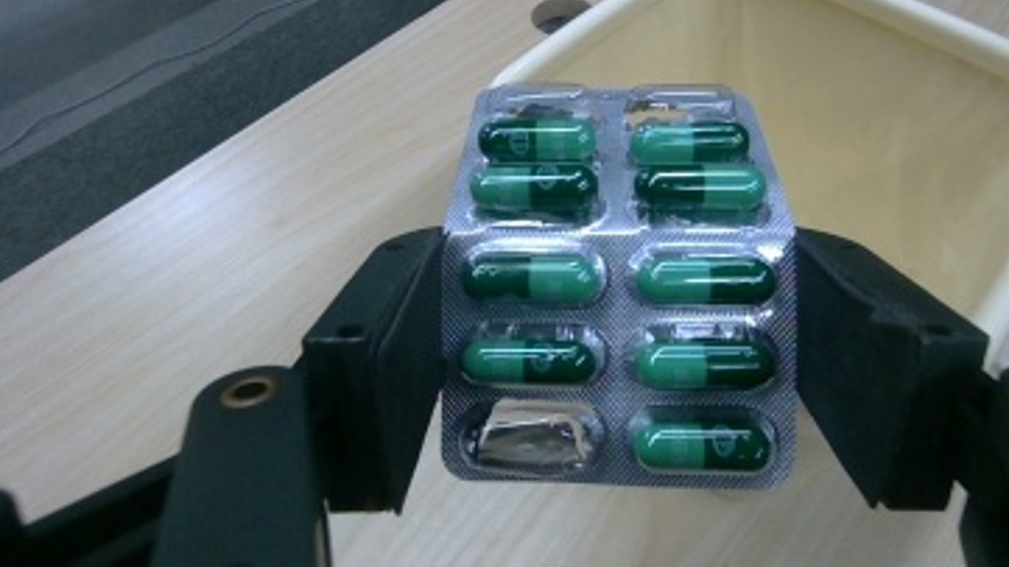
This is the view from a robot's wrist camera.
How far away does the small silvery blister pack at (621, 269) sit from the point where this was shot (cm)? about 9.5 cm
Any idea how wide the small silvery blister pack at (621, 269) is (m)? about 0.054 m
